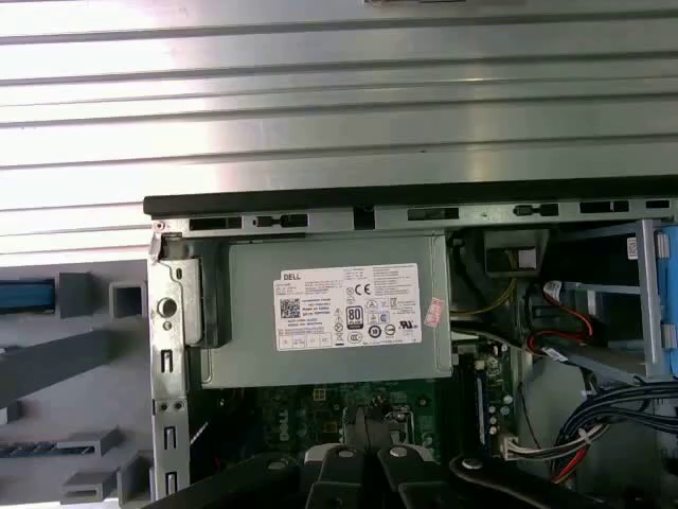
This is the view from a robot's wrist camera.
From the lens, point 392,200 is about 21.4cm away.
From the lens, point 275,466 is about 10.3cm away.
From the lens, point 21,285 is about 30.2cm away.
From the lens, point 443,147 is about 38.7cm away.
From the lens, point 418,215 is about 21.7cm away.
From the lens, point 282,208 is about 21.3cm away.
